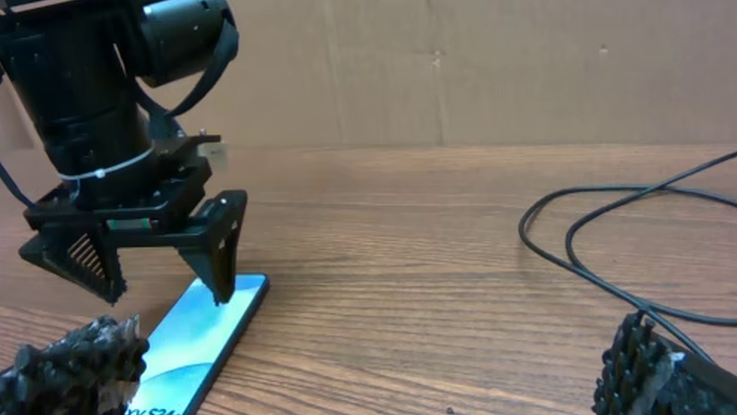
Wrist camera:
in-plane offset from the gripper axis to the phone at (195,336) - 14.2 cm to the left and 20.5 cm down.
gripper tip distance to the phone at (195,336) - 32.8 cm.
